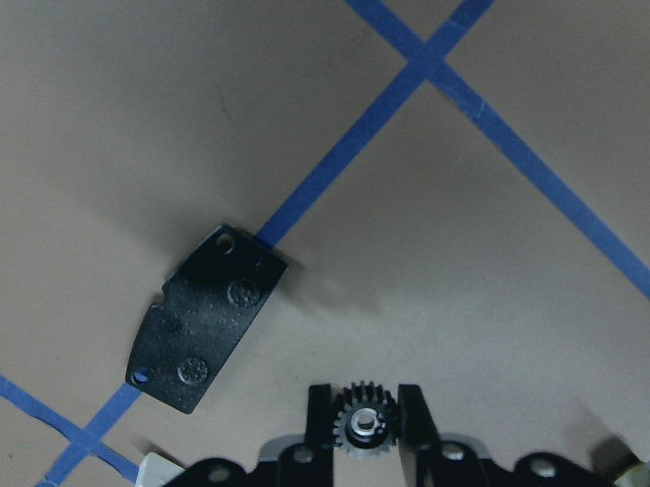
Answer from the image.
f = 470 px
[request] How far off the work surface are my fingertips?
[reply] approximately 5.0 cm
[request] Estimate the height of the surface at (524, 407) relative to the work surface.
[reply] approximately 0.0 cm
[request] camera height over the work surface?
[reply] approximately 18.9 cm
